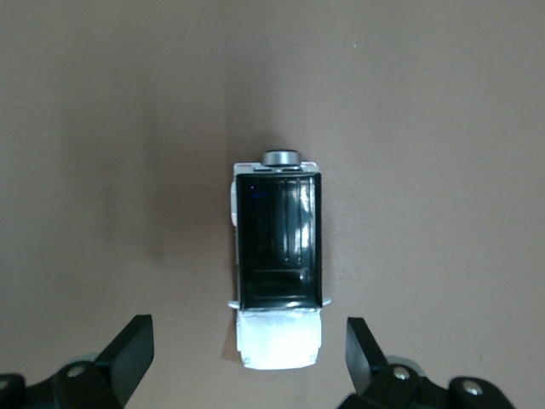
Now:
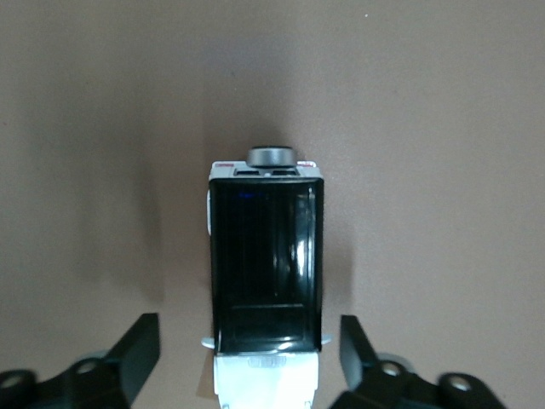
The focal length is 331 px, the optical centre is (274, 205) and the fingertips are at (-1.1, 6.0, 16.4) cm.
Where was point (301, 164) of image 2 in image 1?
[304, 164]
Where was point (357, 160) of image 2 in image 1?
[350, 161]
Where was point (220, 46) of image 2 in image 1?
[238, 72]
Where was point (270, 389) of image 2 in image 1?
[282, 341]
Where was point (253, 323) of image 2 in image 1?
[269, 284]
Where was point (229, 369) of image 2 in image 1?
[250, 324]
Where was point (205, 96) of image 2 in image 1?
[227, 112]
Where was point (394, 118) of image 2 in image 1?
[380, 126]
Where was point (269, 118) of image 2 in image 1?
[278, 128]
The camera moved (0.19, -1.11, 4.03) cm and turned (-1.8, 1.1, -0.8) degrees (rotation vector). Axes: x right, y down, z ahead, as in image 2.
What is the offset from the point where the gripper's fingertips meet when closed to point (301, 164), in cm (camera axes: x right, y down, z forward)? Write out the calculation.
Match in image 1: (304, 164)
Lens distortion: small
Without the rotation = (304, 164) rotated by (1.8, -1.1, 0.8) degrees = (298, 154)
Disparity in y = 154 - 164 = -10 px
Pixels from centre = 154 - 205 = -51 px
Depth = (focal length * move down - pixels from centre * move ahead) / disparity = (331 * (-1.11) - (-51) * 4.03) / (-10) = (-367.41 - (-205.53)) / (-10) = -161.88 / (-10) = 16.2 cm
Right of the camera = (x - centre x) * depth / focal length = (301 - 274) * 16.2 / 331 = 1.3 cm
Down from the camera = (y - centre y) * depth / focal length = (164 - 205) * 16.2 / 331 = -2.0 cm
From the fingertips = (right, down, depth) - fingertips = (1.3, -2.0, 16.2) - (-1.1, 6.0, 16.4) = (2.4, -8.0, -0.2) cm
If I closed now, would that point be between the fingertips? no
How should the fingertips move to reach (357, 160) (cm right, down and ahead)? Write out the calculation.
Match in image 1: (350, 161)
Lens distortion: small
Without the rotation = (350, 161) rotated by (1.8, -1.1, 0.8) degrees = (344, 152)
Disparity in x = 344 - 357 = -13 px
Pixels from centre = 344 - 274 = 70 px
Depth = (focal length * move right - pixels from centre * move ahead) / disparity = (331 * 0.19 - 70 * 4.03) / (-13) = (62.89 - 282.1) / (-13) = -219.21 / (-13) = 16.9 cm
Right of the camera = (x - centre x) * depth / focal length = (357 - 274) * 16.9 / 331 = 4.2 cm
Down from the camera = (y - centre y) * depth / focal length = (160 - 205) * 16.9 / 331 = -2.3 cm
From the fingertips = (right, down, depth) - fingertips = (4.2, -2.3, 16.9) - (-1.1, 6.0, 16.4) = (5.3, -8.3, 0.5) cm
If I closed now, would that point be between the fingertips? no
